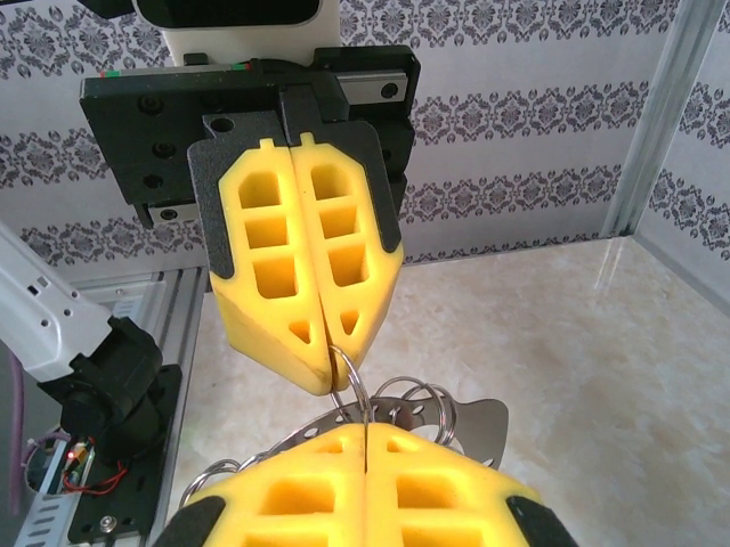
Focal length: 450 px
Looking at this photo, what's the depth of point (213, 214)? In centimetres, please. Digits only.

11.3

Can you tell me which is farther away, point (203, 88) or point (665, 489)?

point (665, 489)

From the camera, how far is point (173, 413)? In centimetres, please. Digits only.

49.9

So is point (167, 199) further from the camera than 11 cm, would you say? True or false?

True.

